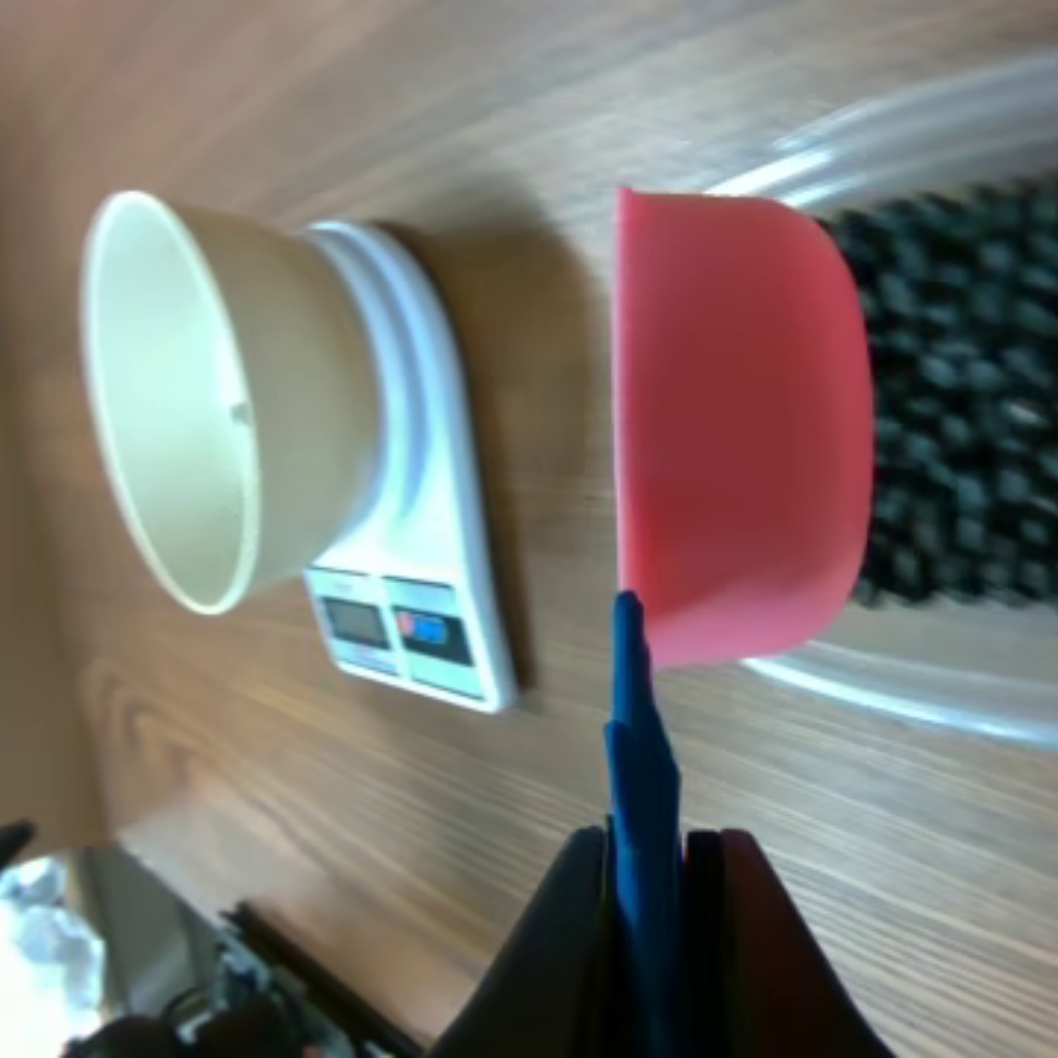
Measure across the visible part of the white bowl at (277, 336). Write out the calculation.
Real size: about 14.0 cm
Edge pixels: (186, 207), (280, 580)
Size in pixels = sqrt((280 - 186)^2 + (580 - 207)^2) = 385 px
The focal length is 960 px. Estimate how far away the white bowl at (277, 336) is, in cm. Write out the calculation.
Distance = focal length * real size / size in pixels = 960 * 14.0 / 385 = 34.9 cm
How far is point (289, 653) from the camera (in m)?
0.61
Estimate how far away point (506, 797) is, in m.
0.46
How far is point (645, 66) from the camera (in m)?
0.30
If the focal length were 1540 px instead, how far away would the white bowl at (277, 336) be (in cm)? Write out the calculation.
Distance = focal length * real size / size in pixels = 1540 * 14.0 / 385 = 56.0 cm
